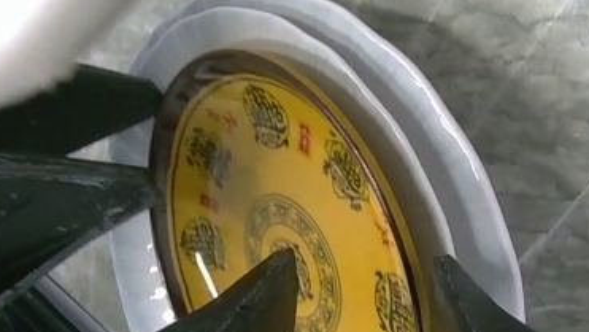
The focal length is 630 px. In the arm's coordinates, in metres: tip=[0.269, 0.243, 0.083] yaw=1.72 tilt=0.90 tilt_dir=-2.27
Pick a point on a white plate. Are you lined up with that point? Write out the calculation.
White plate: at (219, 27)
Going straight down, the gripper lands at: (411, 243)
Error right in the image ≈ -0.081 m
Error up in the image ≈ 0.055 m
Image right, in the arm's axes = (cos(yaw), sin(yaw)) = (cos(1.72), sin(1.72)) = (-0.149, 0.989)
Image up, in the arm's axes = (-sin(yaw), cos(yaw)) = (-0.989, -0.149)
Move = error right * image right + error up * image up = -0.081 * (-0.149, 0.989) + 0.055 * (-0.989, -0.149) = (-0.042, -0.088) m
Target = tip + move = (0.269, 0.243) + (-0.042, -0.088) = (0.227, 0.155) m
Length of the move = sqrt((-0.042)^2 + (-0.088)^2) = 0.098 m
Lined up (within 0.02 m)? 0.098 >= 0.02, so no
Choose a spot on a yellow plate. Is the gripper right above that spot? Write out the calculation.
Yellow plate: at (265, 170)
Going straight down, the gripper lands at: (411, 243)
Error right in the image ≈ -0.071 m
Error up in the image ≈ 0.008 m
Image right, in the arm's axes = (cos(yaw), sin(yaw)) = (cos(1.72), sin(1.72)) = (-0.149, 0.989)
Image up, in the arm's axes = (-sin(yaw), cos(yaw)) = (-0.989, -0.149)
Move = error right * image right + error up * image up = -0.071 * (-0.149, 0.989) + 0.008 * (-0.989, -0.149) = (0.003, -0.071) m
Target = tip + move = (0.269, 0.243) + (0.003, -0.071) = (0.272, 0.172) m
Length of the move = sqrt(0.003^2 + (-0.071)^2) = 0.071 m
Lined up (within 0.02 m)? 0.071 >= 0.02, so no
